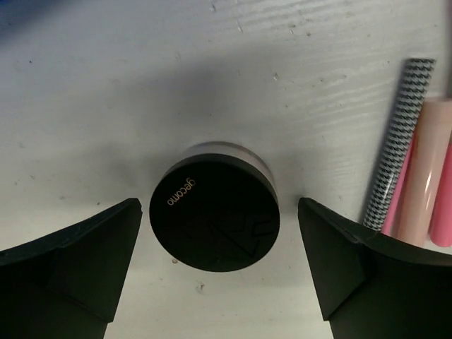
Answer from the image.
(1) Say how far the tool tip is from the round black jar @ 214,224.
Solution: About 0.8in.
